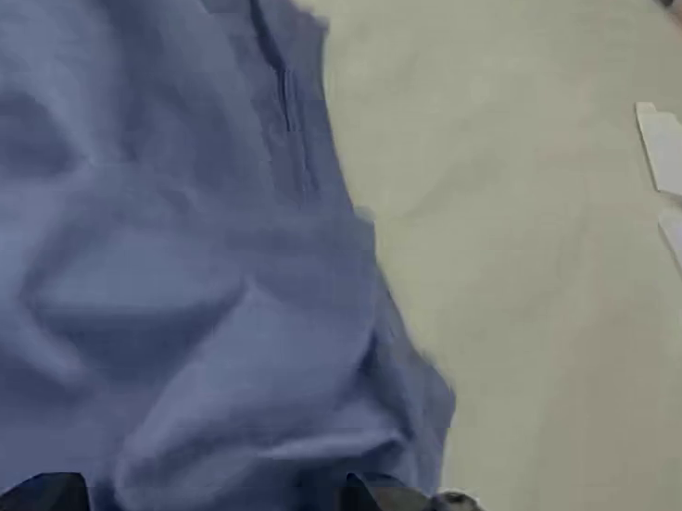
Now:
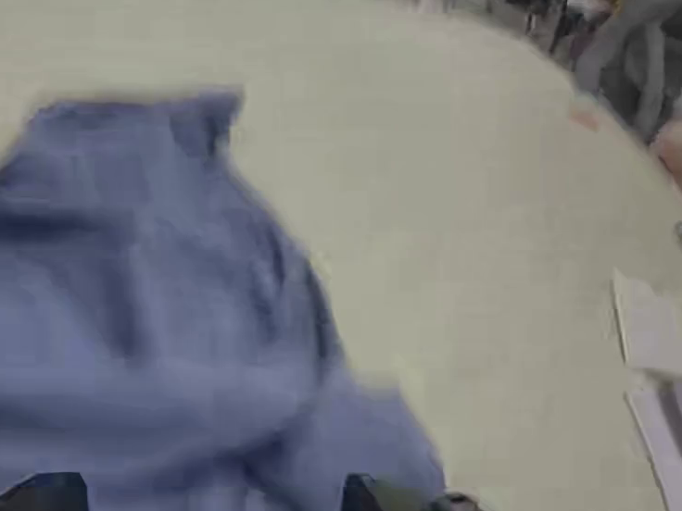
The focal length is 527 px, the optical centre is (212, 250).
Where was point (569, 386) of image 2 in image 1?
[599, 213]
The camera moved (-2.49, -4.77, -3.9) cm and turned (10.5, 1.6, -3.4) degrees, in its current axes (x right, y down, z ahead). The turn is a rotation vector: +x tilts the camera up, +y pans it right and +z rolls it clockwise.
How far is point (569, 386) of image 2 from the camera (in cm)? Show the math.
Same point in image 1: (599, 213)
Lens distortion: too large to triangulate
Estimated depth ≈ 26.1 cm
